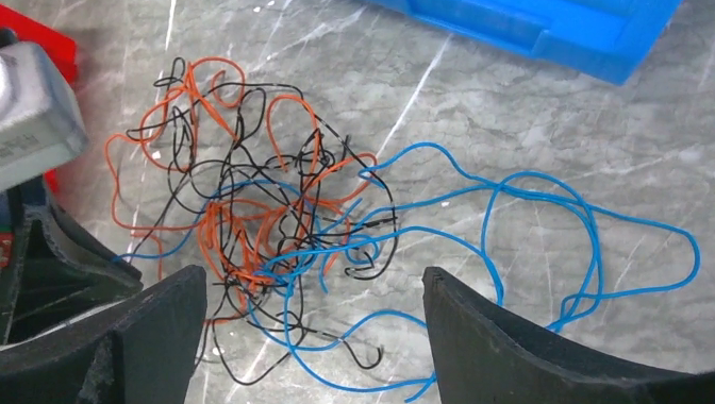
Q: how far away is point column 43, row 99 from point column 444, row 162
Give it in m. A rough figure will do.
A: roughly 0.19 metres
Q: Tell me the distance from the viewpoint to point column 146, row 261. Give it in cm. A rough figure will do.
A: roughly 31 centimetres
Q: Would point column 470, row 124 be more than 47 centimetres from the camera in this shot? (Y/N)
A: N
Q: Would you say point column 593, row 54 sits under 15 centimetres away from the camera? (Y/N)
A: N
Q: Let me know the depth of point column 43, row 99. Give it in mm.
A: roughly 138 millimetres
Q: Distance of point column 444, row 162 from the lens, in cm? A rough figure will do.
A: roughly 27 centimetres
